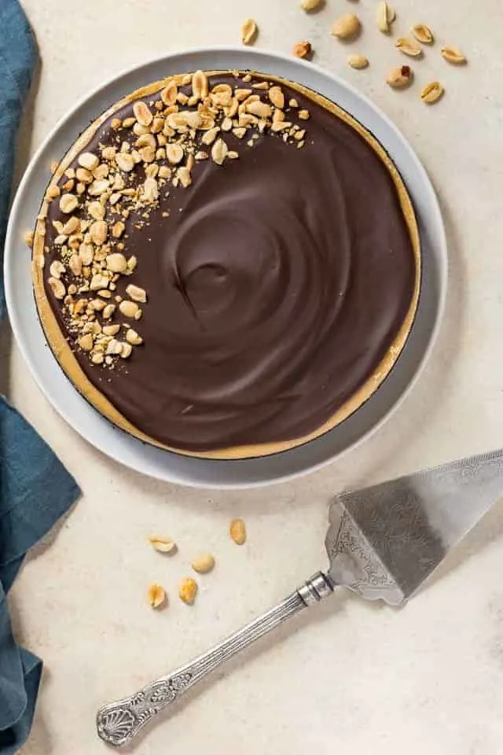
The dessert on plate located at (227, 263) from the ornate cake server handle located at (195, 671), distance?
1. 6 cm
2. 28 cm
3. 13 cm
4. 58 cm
2.
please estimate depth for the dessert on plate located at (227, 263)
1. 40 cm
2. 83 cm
2.
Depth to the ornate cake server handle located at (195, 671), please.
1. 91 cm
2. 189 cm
1.
